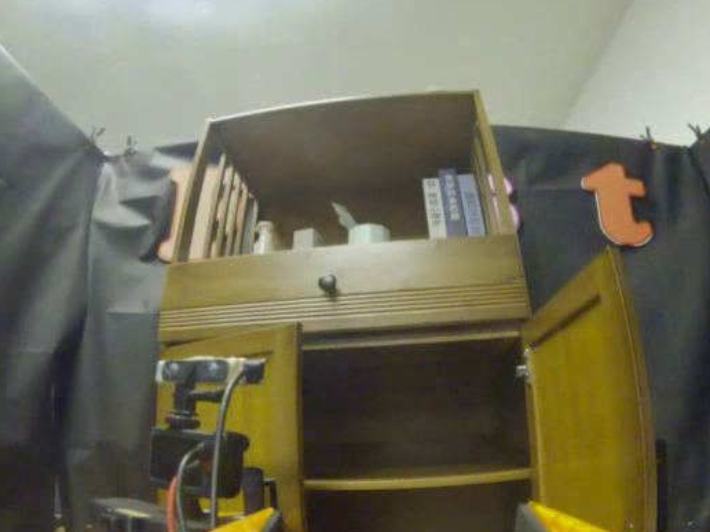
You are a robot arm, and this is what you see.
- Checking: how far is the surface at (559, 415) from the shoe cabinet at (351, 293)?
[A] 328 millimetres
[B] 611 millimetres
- [A]
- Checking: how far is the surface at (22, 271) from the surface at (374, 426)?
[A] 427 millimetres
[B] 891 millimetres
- [B]
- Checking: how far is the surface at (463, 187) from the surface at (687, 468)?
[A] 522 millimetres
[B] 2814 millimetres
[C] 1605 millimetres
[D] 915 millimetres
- [D]
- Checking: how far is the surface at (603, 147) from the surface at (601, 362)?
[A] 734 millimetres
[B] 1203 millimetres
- [B]
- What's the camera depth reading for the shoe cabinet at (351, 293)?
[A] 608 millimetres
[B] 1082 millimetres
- [A]
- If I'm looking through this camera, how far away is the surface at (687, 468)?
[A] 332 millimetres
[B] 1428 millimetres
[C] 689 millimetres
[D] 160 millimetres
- [C]
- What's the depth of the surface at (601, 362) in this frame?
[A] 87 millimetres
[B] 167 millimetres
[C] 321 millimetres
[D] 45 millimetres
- [C]
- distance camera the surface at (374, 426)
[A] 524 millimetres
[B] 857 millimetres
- [B]
